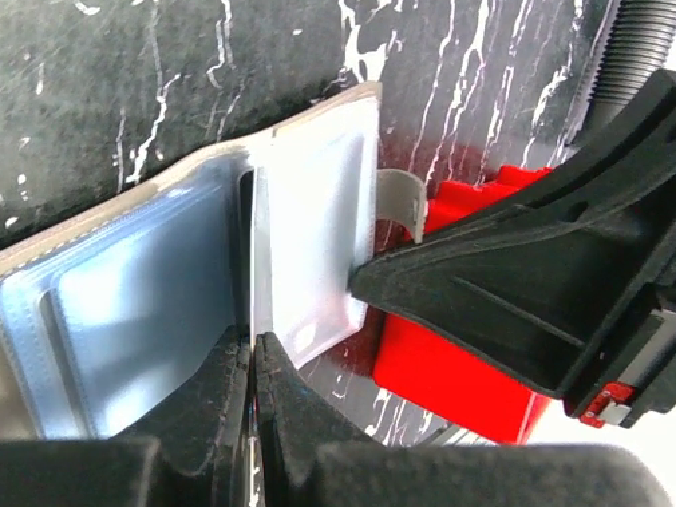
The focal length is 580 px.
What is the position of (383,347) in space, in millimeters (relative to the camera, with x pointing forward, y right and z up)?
(302, 23, -48)

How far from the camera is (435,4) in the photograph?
0.788 ft

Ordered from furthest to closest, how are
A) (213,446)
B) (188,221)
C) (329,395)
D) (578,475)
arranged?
(329,395), (188,221), (213,446), (578,475)

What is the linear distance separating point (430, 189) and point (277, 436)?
23.5cm

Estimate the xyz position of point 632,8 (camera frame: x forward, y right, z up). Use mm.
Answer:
(483, 225, 188)

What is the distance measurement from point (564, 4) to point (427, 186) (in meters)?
0.182

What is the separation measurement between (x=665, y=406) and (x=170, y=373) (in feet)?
0.491

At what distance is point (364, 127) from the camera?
19.5 cm

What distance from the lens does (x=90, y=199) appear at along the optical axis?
0.128 m

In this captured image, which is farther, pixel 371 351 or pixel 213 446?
pixel 371 351

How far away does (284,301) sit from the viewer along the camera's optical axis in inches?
7.50

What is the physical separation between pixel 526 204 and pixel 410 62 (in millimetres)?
77

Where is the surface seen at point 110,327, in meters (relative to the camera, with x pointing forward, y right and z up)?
(0.135, -0.056, -0.018)

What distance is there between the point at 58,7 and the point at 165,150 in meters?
0.043

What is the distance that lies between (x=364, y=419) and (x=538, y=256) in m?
0.174

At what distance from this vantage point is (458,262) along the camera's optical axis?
0.206 metres

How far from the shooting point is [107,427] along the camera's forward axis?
143mm

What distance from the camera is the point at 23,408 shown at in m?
0.121

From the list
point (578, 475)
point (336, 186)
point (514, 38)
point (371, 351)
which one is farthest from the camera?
point (514, 38)

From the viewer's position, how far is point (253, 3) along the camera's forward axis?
153mm

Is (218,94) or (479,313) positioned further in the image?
(479,313)

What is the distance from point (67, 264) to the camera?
120 mm

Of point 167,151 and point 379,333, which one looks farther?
point 379,333
